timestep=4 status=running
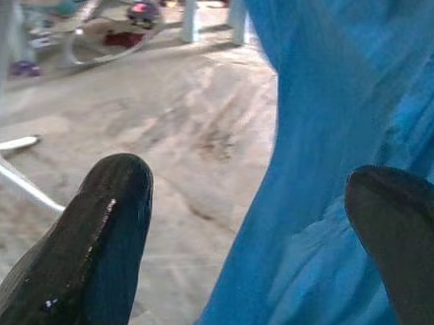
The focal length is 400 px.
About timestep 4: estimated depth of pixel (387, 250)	0.08 m
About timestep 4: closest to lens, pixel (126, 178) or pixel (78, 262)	pixel (78, 262)
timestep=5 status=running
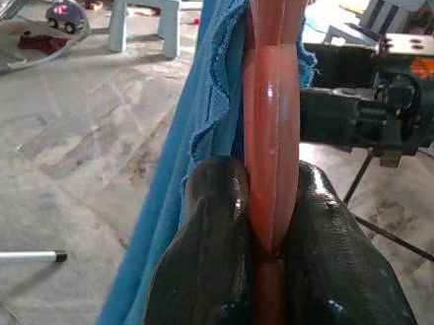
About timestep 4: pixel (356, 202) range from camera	0.10 m
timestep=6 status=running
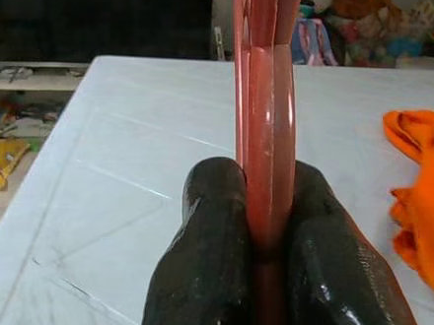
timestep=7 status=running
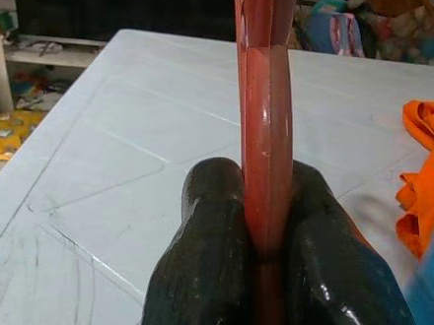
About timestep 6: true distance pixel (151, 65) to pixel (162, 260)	0.76 m
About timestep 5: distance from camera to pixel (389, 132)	0.19 m
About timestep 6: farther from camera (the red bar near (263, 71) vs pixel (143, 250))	pixel (143, 250)
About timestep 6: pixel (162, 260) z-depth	0.07 m
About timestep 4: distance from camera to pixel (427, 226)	0.07 m
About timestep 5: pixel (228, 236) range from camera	0.06 m
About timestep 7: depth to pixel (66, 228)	0.25 m
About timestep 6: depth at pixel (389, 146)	0.48 m
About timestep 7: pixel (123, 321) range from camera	0.19 m
